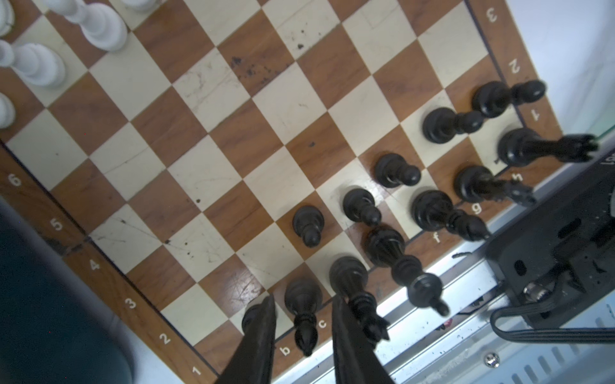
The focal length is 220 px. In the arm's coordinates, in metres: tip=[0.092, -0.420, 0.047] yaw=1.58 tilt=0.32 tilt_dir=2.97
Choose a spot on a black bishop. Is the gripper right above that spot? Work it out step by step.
Black bishop: at (303, 299)
Going straight down, the gripper lands at: (302, 304)
Gap right in the picture ≈ 0.001 m
Gap up in the picture ≈ 0.000 m
Picture right, in the arm's axes = (cos(yaw), sin(yaw)) = (cos(1.58), sin(1.58)) = (-0.009, 1.000)
Picture up, in the arm's axes = (-sin(yaw), cos(yaw)) = (-1.000, -0.009)
Move = gap right × picture right + gap up × picture up = 0.001 × (-0.009, 1.000) + 0.000 × (-1.000, -0.009) = (0.000, 0.001) m
Goal = tip + move = (0.092, -0.420) + (0.000, 0.001) = (0.092, -0.419) m
Length of the move = √(0.000² + 0.001²) = 0.001 m
Lined up (within 0.02 m)? 0.001 < 0.02, so yes
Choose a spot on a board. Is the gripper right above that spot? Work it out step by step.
Board: at (233, 133)
Going straight down, the gripper lands at: (302, 304)
Gap right in the picture ≈ -0.031 m
Gap up in the picture ≈ 0.072 m
Picture right, in the arm's axes = (cos(yaw), sin(yaw)) = (cos(1.58), sin(1.58)) = (-0.009, 1.000)
Picture up, in the arm's axes = (-sin(yaw), cos(yaw)) = (-1.000, -0.009)
Move = gap right × picture right + gap up × picture up = -0.031 × (-0.009, 1.000) + 0.072 × (-1.000, -0.009) = (-0.072, -0.032) m
Goal = tip + move = (0.092, -0.420) + (-0.072, -0.032) = (0.020, -0.452) m
Length of the move = √((-0.072)² + (-0.032)²) = 0.079 m
Lined up (within 0.02 m)? 0.079 ≥ 0.02, so no
